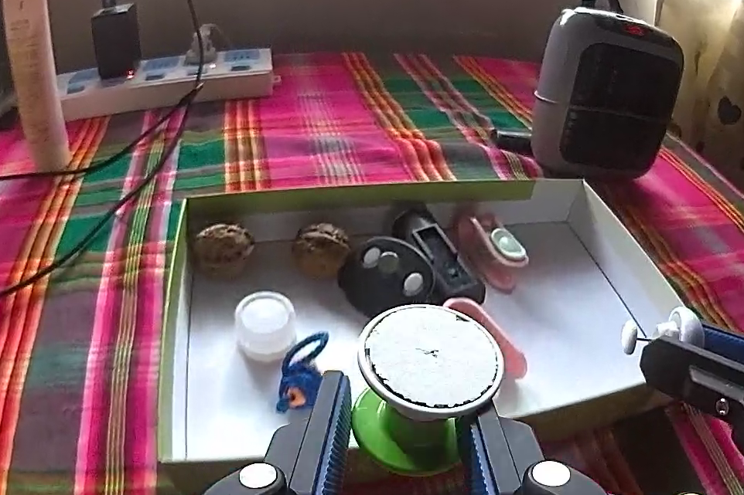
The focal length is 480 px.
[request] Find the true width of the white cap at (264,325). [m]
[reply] 0.03 m or so.
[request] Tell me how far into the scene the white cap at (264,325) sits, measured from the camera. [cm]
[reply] That's 20 cm.
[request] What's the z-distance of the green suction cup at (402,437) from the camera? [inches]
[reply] It's roughly 4 in from the lens.
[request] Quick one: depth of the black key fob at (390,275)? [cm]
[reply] Close to 23 cm.
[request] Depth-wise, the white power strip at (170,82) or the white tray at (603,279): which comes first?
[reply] I'd say the white tray.
